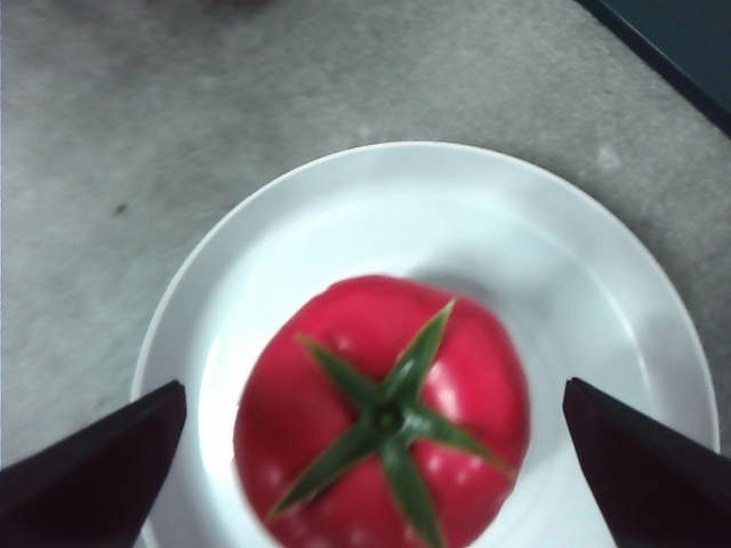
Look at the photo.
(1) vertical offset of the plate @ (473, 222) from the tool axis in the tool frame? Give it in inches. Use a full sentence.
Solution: For the arm to point straight at the plate @ (473, 222), its up/down shift in the gripper's frame is 0.9 inches up.
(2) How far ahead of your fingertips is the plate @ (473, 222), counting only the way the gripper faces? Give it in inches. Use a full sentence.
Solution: The remaining forward travel before the fingers are even with the plate @ (473, 222) is 2.8 inches.
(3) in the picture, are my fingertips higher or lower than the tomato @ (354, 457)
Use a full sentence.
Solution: In the picture, the fingertips appear higher than the tomato @ (354, 457).
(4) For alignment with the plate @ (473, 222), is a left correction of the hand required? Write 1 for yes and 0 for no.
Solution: 0
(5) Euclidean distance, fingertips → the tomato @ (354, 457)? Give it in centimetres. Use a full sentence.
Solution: The distance separating the tomato @ (354, 457) from the fingertips is 1.5 centimetres.
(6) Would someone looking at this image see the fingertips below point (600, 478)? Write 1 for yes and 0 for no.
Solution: 0.
